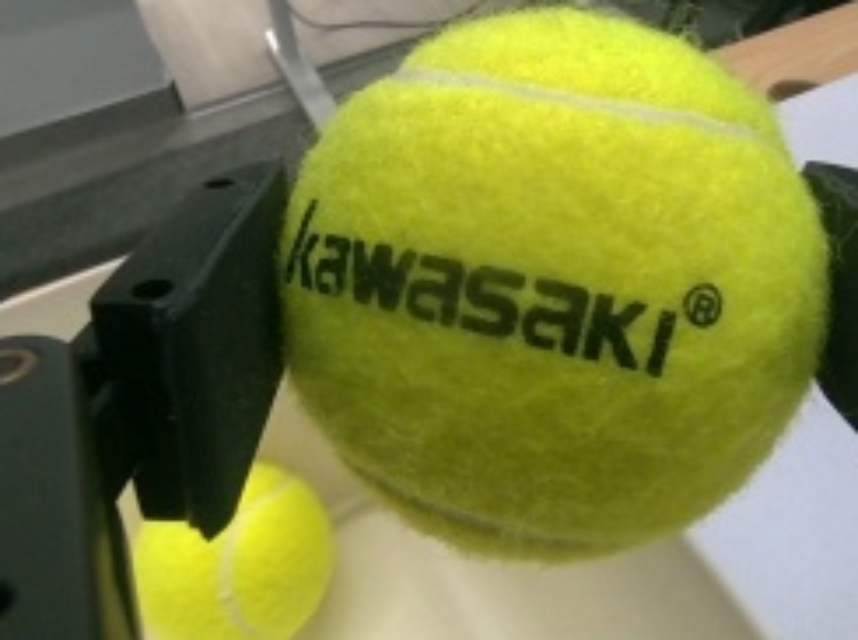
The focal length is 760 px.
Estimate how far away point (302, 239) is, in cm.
9.7
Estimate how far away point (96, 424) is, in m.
0.075
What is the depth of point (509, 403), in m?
0.088
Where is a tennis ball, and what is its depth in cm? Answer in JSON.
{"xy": [551, 253], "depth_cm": 8.4}
